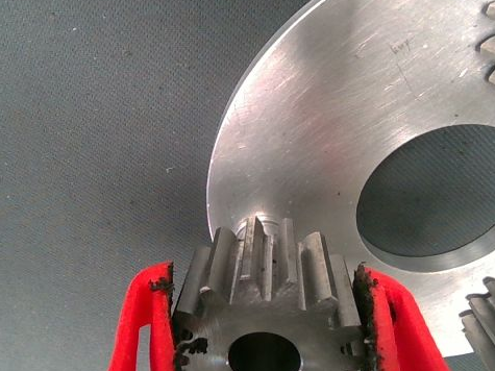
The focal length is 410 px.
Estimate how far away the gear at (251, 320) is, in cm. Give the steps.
Real span ≈ 3.6 cm
Edge pixels: (174, 320), (359, 320)
Apparent span = 359 - 174 = 185 px
Distance = focal length * real span / apparent span = 410 * 3.6 / 185 = 8.0 cm
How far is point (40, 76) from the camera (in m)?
0.110
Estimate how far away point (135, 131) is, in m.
0.117
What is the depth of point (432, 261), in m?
0.133
